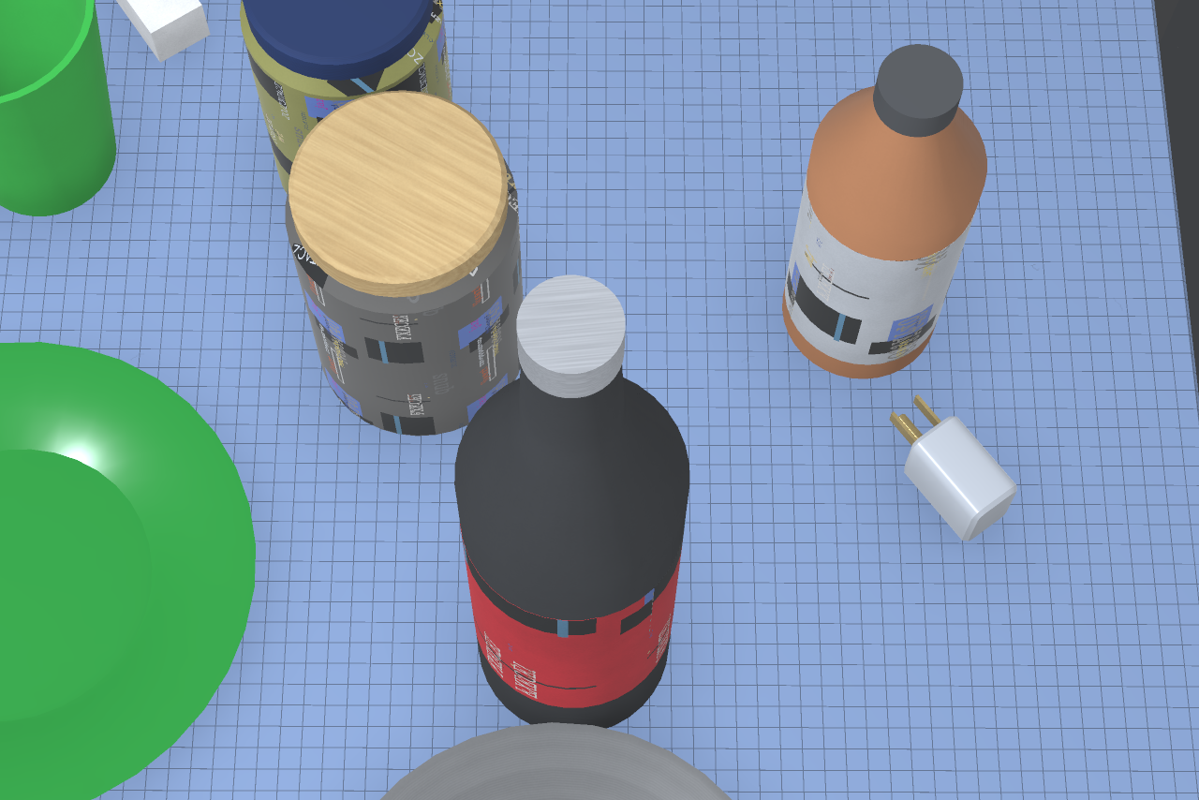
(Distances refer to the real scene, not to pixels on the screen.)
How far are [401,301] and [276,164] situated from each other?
6.52 inches

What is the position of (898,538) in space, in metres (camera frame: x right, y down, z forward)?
(0.122, 0.056, 0.908)

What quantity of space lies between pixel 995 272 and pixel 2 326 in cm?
42.2

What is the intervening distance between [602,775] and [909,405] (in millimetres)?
206

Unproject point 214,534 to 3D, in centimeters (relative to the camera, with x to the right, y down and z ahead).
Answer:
(-15.4, 5.4, 89.3)

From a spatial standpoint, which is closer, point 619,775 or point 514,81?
point 619,775

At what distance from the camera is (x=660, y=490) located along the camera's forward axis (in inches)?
27.48

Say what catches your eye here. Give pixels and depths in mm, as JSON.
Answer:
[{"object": "charger", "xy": [955, 473], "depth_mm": 884}, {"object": "jar", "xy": [407, 259], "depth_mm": 795}]

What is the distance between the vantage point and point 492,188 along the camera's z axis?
0.806m

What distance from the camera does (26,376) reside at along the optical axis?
3.014 feet

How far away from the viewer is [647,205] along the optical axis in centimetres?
96.7

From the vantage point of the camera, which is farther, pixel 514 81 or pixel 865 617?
pixel 514 81

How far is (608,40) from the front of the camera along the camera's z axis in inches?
39.32

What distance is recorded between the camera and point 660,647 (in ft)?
2.727

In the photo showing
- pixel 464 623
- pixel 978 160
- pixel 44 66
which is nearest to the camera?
pixel 978 160

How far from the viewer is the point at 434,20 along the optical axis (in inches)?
33.78

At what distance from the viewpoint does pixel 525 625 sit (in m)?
0.753

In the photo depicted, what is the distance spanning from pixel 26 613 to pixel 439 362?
19.7 centimetres
